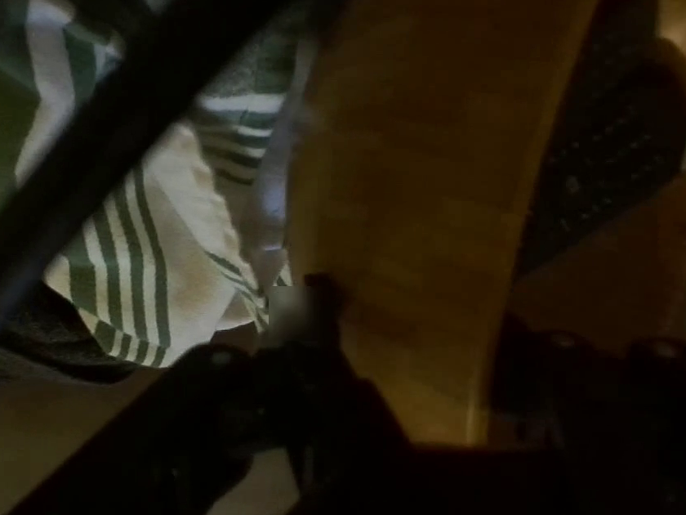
The point at [253, 240] is at a depth of 24 centimetres.
Between the point at [36, 43] and the point at [485, 396], the lens is nearest to the point at [485, 396].
Seen from the camera, the point at [17, 136] lies at a depth of 20 centimetres.
The z-distance from the camera to the point at [112, 290] is 28 centimetres.
From the lens, the point at [82, 353] is about 35 centimetres away.
The range from the camera to the point at [100, 6] is 16 centimetres.
From the point at [112, 290] to the point at [100, 6] it is 16 centimetres.
